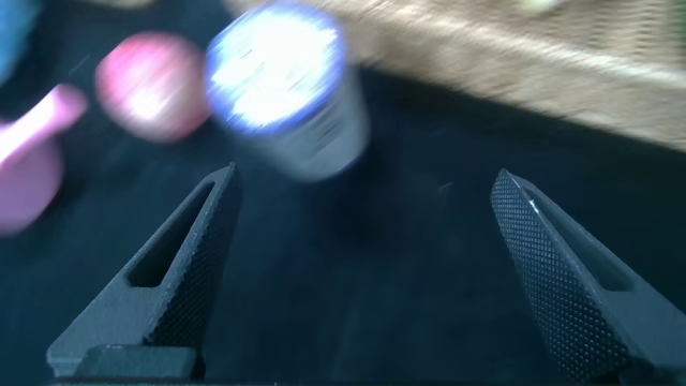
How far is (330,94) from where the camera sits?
0.16 m

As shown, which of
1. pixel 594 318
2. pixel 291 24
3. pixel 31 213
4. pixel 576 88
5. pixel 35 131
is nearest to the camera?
pixel 594 318

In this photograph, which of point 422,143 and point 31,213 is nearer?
point 422,143

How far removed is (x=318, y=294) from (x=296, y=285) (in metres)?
0.02

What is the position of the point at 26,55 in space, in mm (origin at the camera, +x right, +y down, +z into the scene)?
(-308, -139, 338)

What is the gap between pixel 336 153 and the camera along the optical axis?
0.718ft

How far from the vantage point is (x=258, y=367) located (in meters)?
0.25

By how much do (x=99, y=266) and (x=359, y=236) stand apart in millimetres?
221

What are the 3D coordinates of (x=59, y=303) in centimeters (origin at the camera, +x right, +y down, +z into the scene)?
(-23.7, 9.1, 29.1)

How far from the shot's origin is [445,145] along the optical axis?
9.94 inches

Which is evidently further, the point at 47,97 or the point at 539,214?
the point at 47,97

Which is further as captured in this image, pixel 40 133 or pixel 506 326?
pixel 40 133

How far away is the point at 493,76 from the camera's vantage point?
22.6 centimetres

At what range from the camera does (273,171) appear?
27.3cm

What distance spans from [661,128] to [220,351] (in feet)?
1.09

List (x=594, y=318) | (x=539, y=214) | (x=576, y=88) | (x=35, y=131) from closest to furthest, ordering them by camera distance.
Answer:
(x=594, y=318) → (x=539, y=214) → (x=576, y=88) → (x=35, y=131)

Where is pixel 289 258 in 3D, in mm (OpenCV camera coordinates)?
(-38, 46, 260)

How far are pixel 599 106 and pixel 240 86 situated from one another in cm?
21.5

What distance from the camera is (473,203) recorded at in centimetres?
24.3

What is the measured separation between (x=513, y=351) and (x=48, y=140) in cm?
42.1

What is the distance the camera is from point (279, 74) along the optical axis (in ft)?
0.52

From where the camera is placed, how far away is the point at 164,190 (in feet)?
0.95

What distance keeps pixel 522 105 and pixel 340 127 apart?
0.14m
